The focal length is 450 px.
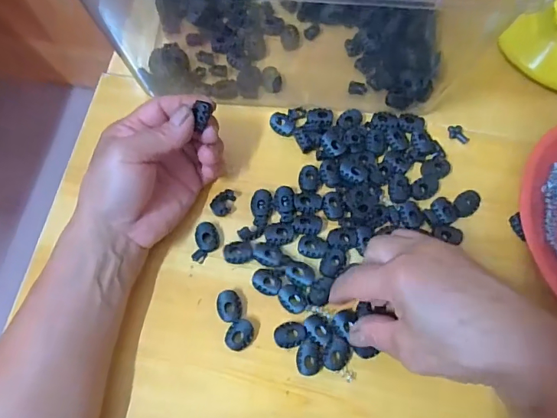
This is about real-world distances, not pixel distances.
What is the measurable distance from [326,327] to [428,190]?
137 mm

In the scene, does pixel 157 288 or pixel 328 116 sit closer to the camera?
pixel 157 288

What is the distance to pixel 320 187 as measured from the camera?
13.96 inches

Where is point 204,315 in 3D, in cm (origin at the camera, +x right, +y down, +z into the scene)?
(-5.3, 7.7, 32.1)

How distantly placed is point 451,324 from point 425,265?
3.4 centimetres

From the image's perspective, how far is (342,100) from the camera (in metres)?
0.384

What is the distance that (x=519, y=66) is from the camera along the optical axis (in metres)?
0.398

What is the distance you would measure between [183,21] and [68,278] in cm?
25.5

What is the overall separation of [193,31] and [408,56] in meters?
0.194

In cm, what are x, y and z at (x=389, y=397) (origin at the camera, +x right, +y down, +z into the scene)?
(7.5, 12.8, 30.3)

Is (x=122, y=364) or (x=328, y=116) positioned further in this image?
(x=328, y=116)

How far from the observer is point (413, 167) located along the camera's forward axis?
0.369 meters

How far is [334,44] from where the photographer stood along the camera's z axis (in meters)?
0.408

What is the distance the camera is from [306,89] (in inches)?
15.31

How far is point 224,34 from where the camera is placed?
0.397 metres

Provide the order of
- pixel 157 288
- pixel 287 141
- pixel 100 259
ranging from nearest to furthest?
pixel 100 259 → pixel 157 288 → pixel 287 141

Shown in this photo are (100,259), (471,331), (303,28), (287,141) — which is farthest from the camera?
(303,28)

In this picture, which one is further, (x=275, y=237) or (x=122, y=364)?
(x=275, y=237)

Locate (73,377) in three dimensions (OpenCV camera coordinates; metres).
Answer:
(-0.124, 0.101, 0.270)

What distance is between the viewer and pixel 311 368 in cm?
30.3

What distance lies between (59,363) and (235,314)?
0.369 feet

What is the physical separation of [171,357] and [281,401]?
0.081 metres

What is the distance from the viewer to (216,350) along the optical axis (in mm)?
314
